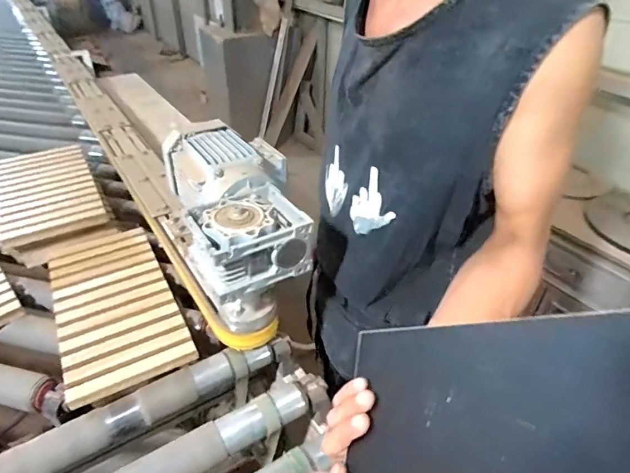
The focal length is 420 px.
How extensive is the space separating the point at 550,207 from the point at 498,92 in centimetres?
16.2

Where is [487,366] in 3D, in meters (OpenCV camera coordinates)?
(0.128, 0.096, 0.322)

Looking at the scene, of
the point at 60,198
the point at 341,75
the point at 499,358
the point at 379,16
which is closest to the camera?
the point at 499,358

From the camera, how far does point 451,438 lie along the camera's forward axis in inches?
12.80

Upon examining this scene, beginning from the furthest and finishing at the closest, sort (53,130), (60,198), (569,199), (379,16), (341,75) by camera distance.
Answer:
(53,130)
(569,199)
(60,198)
(341,75)
(379,16)

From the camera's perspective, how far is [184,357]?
629 mm

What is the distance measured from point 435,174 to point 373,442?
314 millimetres

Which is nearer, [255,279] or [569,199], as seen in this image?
[255,279]

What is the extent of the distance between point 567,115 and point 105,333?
2.267 ft

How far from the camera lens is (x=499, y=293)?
0.487 meters

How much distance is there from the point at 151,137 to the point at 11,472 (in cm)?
92.7

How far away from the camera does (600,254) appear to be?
1.312 meters

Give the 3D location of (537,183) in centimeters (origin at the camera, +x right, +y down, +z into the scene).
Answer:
(26.2, -6.2, 51.5)

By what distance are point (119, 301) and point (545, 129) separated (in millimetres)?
673

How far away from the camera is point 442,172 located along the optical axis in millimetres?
530

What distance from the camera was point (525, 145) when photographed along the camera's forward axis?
499 millimetres

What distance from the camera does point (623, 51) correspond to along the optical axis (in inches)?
62.27

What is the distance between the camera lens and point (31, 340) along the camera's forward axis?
0.728 meters

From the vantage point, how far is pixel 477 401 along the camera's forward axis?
12.54 inches

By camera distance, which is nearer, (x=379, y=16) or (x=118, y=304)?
(x=379, y=16)

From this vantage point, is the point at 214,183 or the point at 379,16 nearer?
the point at 379,16

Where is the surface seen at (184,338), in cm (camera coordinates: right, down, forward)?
(-20.4, 15.8, 64.2)

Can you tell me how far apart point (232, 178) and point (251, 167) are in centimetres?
3.3
